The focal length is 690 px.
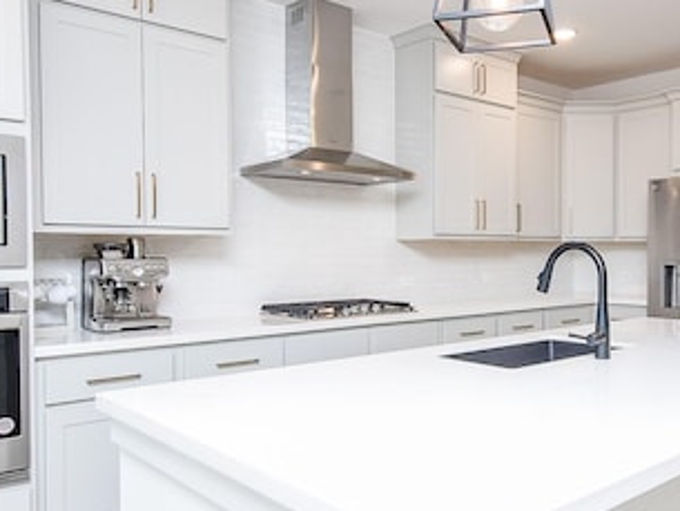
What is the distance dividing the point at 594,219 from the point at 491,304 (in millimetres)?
1229

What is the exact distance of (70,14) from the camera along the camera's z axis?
3.02 metres

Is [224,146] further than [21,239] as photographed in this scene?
Yes

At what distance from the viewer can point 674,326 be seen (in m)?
2.73

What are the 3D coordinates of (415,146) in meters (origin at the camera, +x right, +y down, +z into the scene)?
(0.49, -0.67, 4.29)

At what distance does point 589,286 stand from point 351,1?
3.09m

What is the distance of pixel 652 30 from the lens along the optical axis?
13.3 ft

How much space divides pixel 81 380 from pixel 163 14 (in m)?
1.58

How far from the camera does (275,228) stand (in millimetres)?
3955

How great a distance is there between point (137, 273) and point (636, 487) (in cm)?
255

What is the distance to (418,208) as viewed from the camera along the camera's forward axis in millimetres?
4296

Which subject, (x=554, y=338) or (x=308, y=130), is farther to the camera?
(x=308, y=130)

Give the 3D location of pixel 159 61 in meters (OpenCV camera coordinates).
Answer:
(-0.74, -0.83, 3.23)

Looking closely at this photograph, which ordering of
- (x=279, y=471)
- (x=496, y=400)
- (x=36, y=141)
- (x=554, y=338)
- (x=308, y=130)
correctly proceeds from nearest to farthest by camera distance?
(x=279, y=471) → (x=496, y=400) → (x=554, y=338) → (x=36, y=141) → (x=308, y=130)

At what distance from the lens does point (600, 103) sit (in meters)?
4.94

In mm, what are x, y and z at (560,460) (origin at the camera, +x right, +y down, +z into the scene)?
(345, 321, 1018)

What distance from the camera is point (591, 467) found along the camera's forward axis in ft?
3.21

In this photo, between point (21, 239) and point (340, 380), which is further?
point (21, 239)

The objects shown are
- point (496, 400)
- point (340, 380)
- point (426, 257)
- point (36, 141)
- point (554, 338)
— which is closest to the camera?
point (496, 400)

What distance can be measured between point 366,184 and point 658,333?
2122mm

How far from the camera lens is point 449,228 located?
426 cm

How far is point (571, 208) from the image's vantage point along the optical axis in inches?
197

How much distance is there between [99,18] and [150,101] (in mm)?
356
